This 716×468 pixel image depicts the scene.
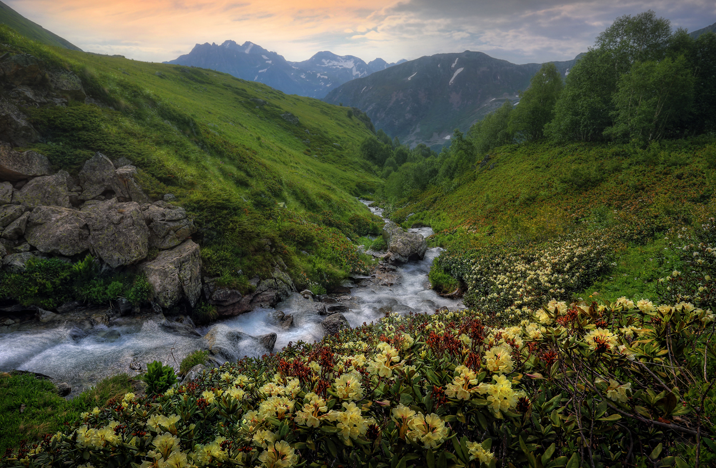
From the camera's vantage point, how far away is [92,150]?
16.9 m

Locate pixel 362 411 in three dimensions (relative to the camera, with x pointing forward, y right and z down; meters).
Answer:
(2.89, 0.03, 1.71)

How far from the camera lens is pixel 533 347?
11.9ft

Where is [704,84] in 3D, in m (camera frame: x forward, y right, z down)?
(26.76, 31.35, -13.60)

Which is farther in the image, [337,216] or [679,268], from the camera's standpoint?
[337,216]

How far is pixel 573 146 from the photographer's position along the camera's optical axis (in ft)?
103

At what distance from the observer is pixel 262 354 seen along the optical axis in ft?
41.2

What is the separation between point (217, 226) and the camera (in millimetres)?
17546

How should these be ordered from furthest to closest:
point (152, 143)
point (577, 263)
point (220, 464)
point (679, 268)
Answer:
point (152, 143), point (577, 263), point (679, 268), point (220, 464)

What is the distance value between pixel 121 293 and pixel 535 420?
15.8 metres

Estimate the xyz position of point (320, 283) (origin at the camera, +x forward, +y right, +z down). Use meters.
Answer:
(19.62, -2.57, 3.28)

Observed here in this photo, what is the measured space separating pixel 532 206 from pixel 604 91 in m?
17.2

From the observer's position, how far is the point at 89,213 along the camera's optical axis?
1346 centimetres

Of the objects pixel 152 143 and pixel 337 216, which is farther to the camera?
pixel 337 216

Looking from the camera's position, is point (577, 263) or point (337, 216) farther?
point (337, 216)

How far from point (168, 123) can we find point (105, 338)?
2123 cm

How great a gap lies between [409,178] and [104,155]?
4080 centimetres

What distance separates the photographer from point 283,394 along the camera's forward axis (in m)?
3.16

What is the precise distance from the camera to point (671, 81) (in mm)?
23516

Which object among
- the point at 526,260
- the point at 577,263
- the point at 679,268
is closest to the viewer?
the point at 679,268

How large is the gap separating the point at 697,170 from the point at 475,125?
43063 mm

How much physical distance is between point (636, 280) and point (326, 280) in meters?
15.5

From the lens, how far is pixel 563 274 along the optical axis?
1378 cm
